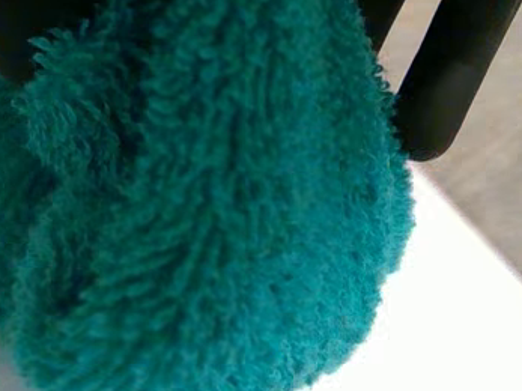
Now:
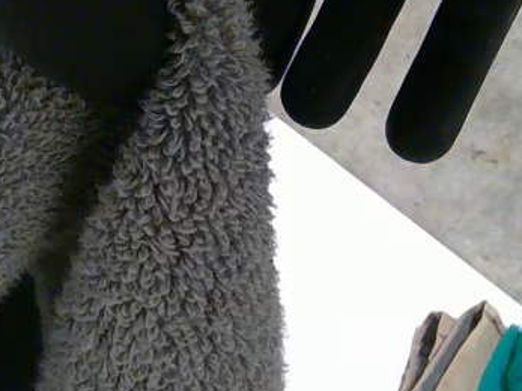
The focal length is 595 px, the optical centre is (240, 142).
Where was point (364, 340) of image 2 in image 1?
out of view
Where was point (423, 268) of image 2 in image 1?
out of view
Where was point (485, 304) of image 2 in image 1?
out of view
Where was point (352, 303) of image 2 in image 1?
out of view
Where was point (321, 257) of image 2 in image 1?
out of view
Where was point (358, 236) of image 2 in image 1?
out of view
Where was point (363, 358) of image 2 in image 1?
out of view
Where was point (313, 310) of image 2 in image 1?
out of view
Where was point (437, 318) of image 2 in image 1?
out of view
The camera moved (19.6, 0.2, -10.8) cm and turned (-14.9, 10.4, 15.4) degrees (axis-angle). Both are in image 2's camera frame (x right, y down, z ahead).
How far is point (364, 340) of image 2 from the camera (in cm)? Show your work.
In image 1: out of view, so can't triangulate
Estimated depth ≈ 43.5 cm
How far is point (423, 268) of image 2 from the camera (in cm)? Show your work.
In image 1: out of view, so can't triangulate
Estimated depth ≈ 59.5 cm
